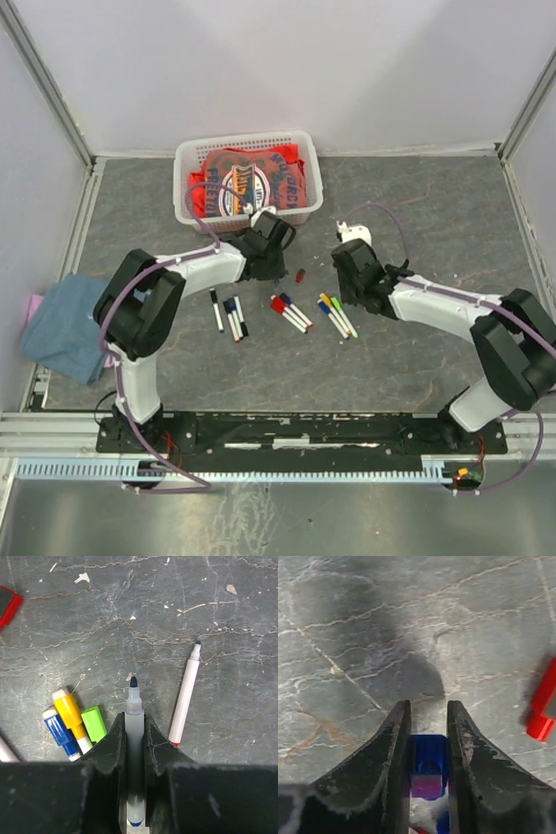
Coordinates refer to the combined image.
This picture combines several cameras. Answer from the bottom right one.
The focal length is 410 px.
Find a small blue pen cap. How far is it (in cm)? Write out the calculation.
Position in the image: (429, 763)
Edge pixels: (429, 734), (429, 799)
Size in the image = 799 - 734 = 65 px
Physical size ≈ 2.1 cm
Depth = focal length × physical size / size in the image = 410 × 2.1 / 65 = 13.2 cm
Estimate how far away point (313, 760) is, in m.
0.154
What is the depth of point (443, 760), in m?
0.127
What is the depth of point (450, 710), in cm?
13.4
